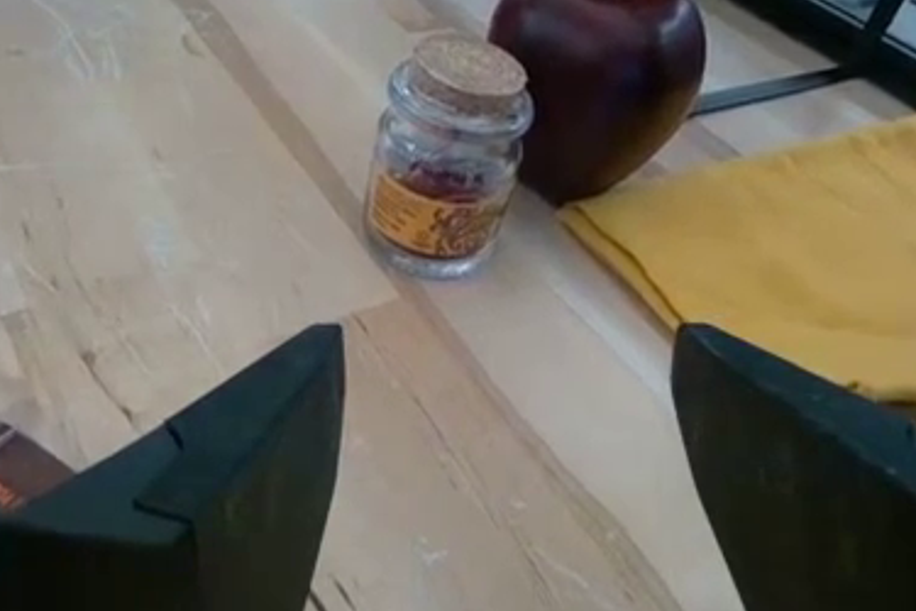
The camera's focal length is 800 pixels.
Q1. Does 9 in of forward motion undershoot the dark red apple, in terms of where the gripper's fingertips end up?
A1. Nope.

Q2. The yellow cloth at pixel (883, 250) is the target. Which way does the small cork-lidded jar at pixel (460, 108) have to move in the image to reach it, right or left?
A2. right

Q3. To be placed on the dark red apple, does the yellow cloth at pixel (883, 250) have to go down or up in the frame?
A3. up

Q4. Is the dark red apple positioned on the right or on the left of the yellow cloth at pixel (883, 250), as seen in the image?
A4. left

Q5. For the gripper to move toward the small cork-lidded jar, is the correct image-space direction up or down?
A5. up

